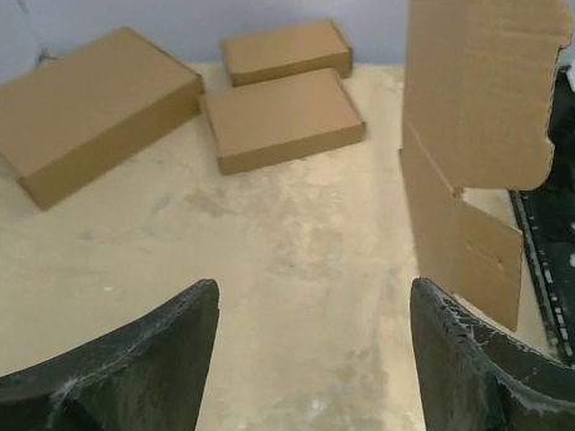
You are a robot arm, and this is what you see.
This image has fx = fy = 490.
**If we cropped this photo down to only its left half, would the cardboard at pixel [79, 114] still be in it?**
Yes.

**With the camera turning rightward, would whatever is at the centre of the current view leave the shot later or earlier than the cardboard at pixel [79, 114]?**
Later.

